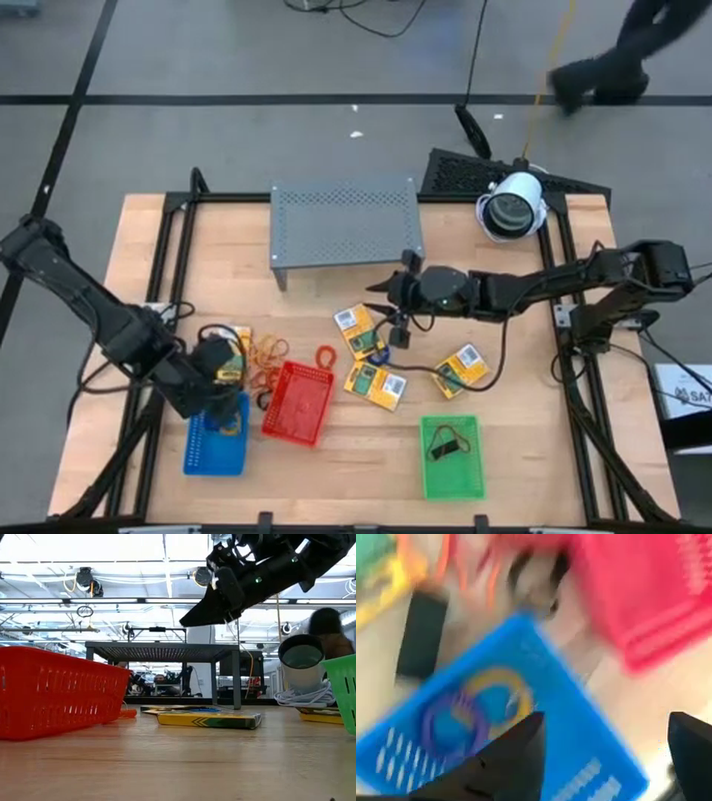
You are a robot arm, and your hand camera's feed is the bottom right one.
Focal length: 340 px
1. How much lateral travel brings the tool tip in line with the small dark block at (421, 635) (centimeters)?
left by 9.9
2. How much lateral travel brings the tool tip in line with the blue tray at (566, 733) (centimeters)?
left by 2.0
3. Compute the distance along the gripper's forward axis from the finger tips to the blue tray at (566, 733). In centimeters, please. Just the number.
13.3
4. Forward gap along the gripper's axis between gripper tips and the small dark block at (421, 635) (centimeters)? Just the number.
8.8
